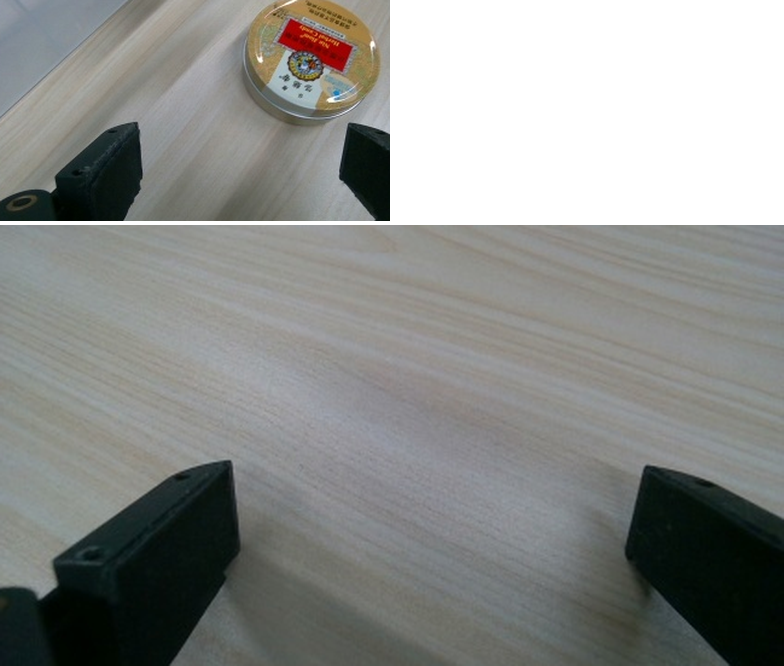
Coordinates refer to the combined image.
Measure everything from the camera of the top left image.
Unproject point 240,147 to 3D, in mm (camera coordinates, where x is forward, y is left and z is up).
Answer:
(138, -25, -20)

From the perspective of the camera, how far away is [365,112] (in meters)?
0.143

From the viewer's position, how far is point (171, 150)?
5.46 inches

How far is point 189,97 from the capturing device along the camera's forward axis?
150 millimetres

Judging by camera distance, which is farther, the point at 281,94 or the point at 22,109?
the point at 22,109

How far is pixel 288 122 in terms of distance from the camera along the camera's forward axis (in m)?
0.140

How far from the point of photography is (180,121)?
14.4cm

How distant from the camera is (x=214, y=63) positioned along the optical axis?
0.157 metres

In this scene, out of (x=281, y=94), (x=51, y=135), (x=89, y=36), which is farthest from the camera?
(x=89, y=36)

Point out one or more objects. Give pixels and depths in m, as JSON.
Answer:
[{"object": "small round gold metal tin", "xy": [311, 57], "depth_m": 0.129}]

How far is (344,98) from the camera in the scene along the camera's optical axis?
12.0cm

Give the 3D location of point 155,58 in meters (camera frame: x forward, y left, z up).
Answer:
(0.160, 0.023, 0.031)

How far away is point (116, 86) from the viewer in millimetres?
153

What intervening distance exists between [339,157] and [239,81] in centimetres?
6.9

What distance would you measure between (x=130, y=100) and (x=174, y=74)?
0.095 feet

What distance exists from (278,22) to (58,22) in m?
0.133

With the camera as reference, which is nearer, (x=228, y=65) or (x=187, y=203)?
(x=187, y=203)

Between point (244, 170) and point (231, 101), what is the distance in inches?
1.55
